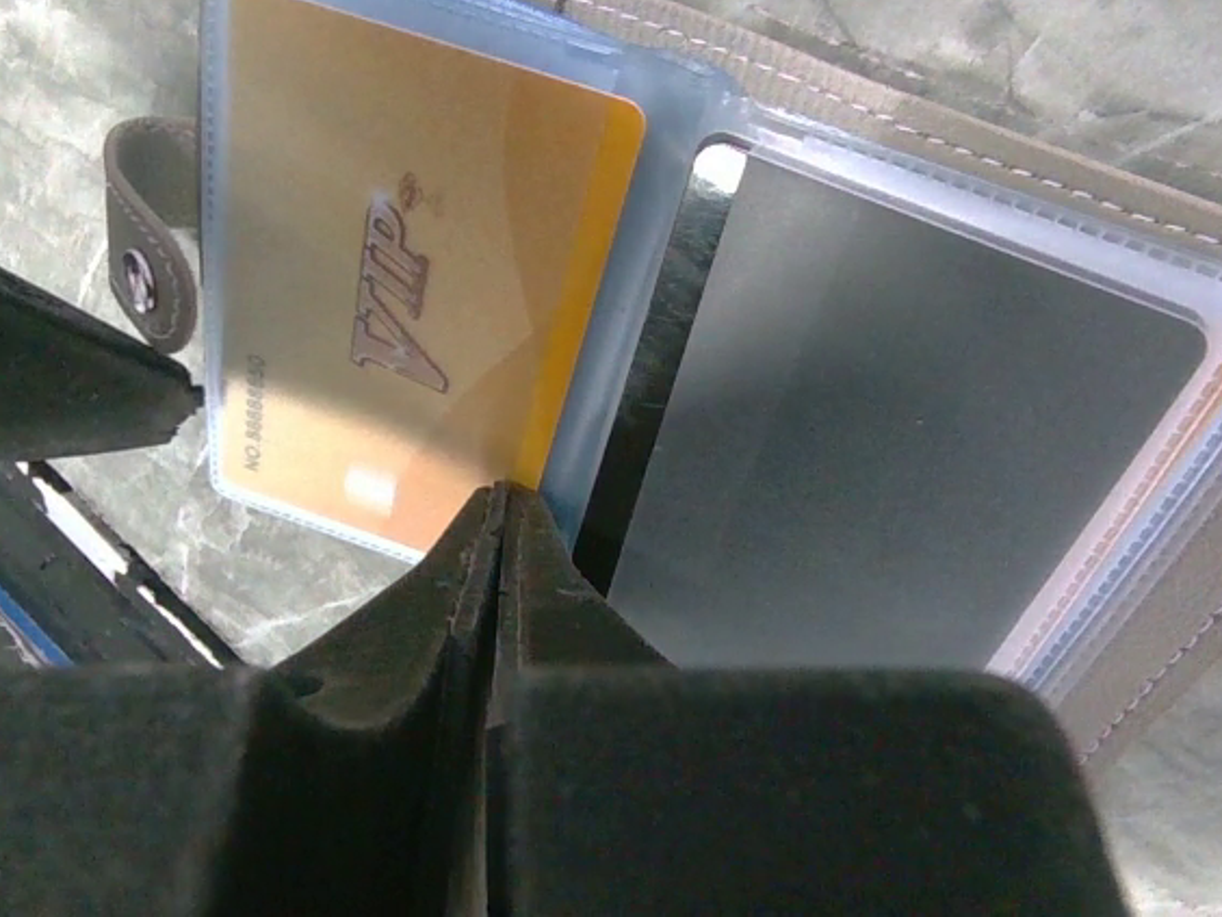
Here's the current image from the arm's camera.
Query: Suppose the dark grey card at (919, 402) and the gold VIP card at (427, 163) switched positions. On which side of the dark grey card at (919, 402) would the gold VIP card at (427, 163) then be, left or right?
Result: right
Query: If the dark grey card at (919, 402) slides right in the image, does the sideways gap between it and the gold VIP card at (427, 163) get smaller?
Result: no
